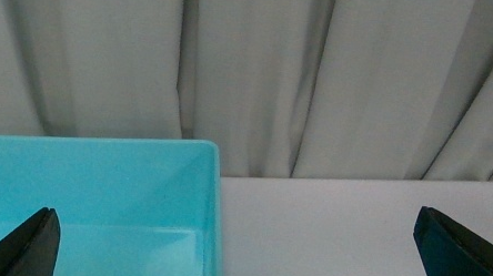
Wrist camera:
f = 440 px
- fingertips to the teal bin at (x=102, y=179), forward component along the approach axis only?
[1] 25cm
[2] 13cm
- 1
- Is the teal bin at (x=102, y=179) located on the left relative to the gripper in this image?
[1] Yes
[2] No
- 1
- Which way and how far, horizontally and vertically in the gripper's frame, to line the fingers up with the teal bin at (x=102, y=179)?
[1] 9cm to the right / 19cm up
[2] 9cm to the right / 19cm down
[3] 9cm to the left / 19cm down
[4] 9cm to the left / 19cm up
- 3
